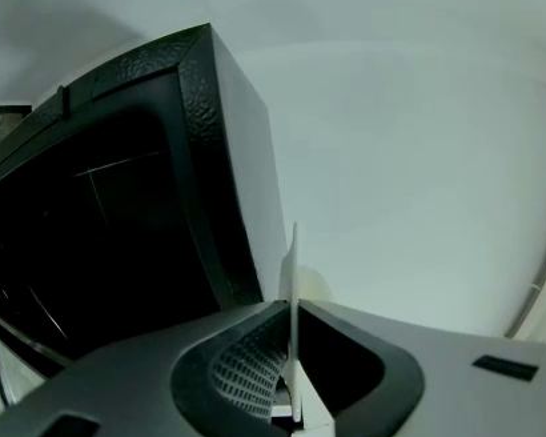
I want to know how far point [188, 189] is from the camera. Answer in metres.

0.106

Give me the range from the camera to point [436, 73]. Answer in metres.

0.428

Calculate the distance from point [381, 107] to point [345, 267]. Answer in metres.

0.579

How far off is point [405, 255] from whoever took this picture? Answer in metres.

0.713

Distance of point [381, 107] from the lens? Answer in metres.

0.500

Depth comparison between point [340, 107] and point [344, 199]: which is farther?

point [344, 199]

distance from camera to point [345, 267]? Answer in metres.

0.742

